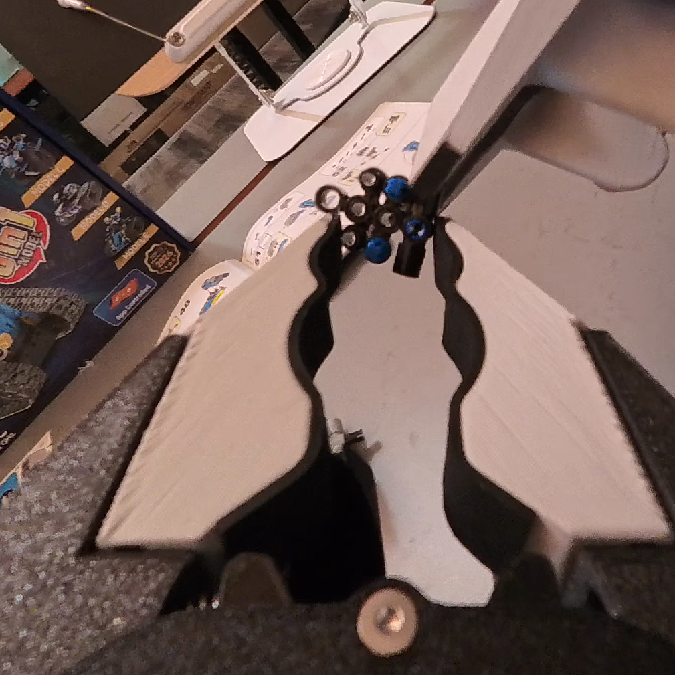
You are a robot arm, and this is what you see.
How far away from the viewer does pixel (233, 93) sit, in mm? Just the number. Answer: 3562
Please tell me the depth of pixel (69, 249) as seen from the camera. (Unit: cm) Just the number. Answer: 46.0
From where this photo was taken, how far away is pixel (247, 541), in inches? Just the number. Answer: 2.8
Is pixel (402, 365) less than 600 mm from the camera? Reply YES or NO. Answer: YES
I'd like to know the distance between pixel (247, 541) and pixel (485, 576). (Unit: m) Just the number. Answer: 0.147
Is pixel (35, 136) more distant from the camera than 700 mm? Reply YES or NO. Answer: NO
